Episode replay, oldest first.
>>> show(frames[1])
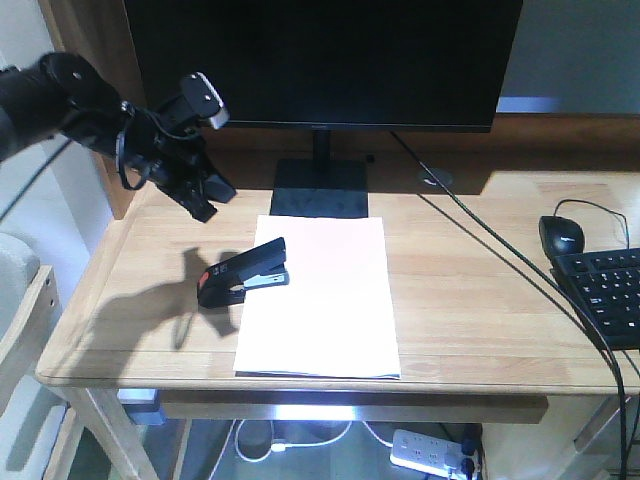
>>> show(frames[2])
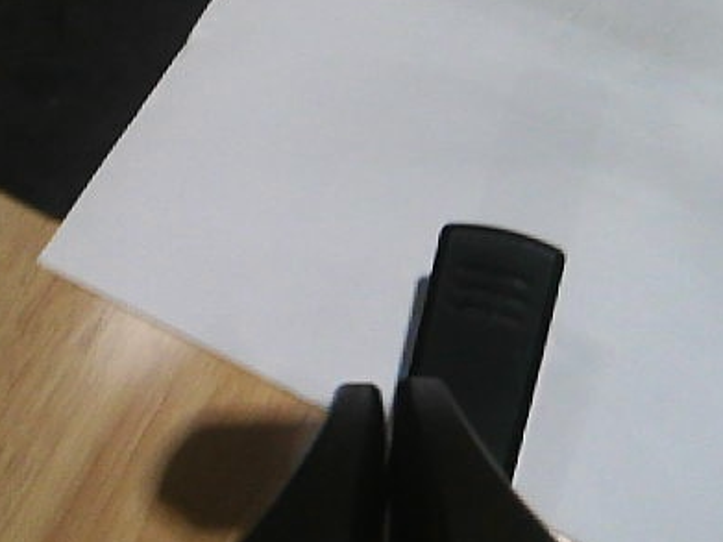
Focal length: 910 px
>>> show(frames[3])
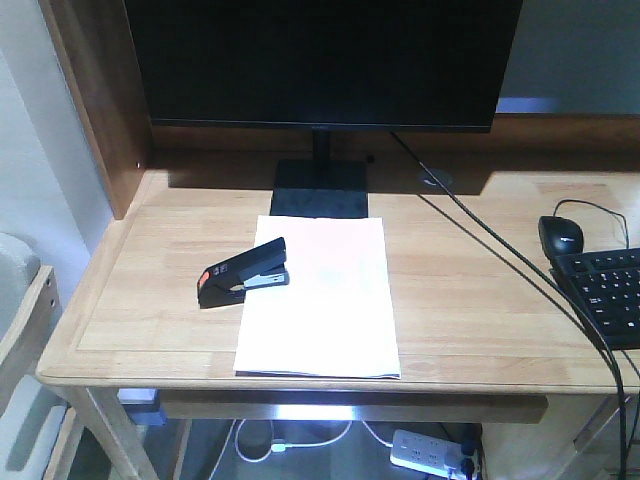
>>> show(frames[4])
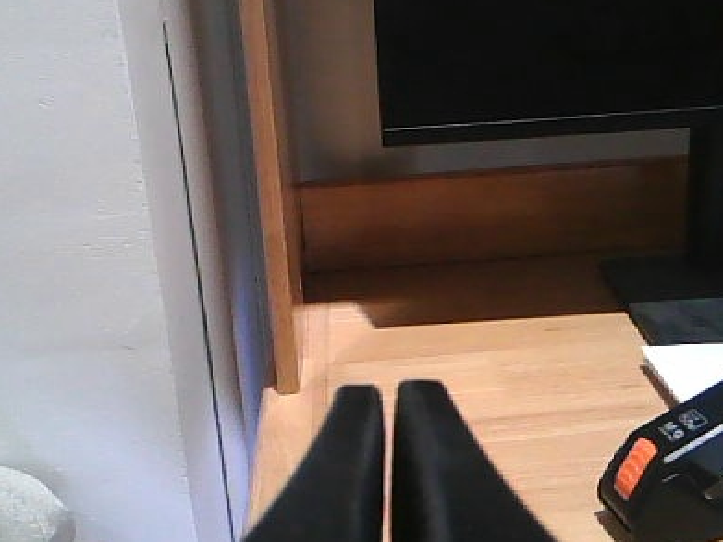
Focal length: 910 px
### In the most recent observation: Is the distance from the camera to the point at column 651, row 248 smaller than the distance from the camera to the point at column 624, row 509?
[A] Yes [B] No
B

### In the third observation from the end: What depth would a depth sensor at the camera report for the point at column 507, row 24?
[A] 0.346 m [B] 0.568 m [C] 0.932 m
A

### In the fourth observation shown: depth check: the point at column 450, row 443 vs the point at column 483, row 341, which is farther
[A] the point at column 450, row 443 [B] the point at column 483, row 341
B

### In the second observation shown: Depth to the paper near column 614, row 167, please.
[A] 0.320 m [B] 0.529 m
A

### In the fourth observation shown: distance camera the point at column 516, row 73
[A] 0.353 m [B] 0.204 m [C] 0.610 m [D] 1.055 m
C

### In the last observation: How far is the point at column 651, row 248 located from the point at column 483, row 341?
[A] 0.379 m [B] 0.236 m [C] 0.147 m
B

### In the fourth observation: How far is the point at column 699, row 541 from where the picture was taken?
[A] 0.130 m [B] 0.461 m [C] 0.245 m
B

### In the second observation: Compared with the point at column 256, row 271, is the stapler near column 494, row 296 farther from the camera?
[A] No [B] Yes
A

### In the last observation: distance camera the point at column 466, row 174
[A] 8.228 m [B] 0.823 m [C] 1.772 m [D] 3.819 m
B

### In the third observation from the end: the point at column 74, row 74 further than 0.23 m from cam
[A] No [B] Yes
B

